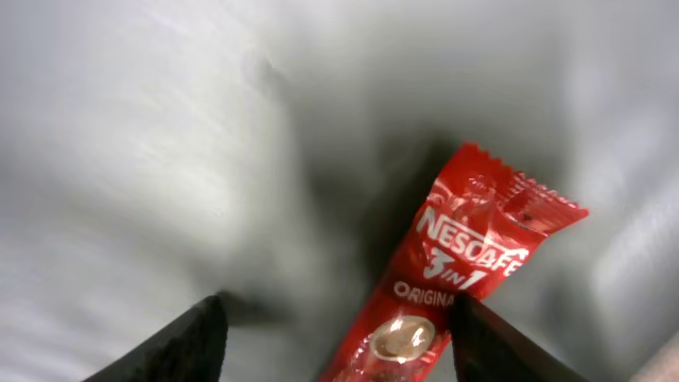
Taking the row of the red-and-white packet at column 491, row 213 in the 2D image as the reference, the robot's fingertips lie below it.
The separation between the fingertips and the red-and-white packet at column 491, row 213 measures 0.05 m.
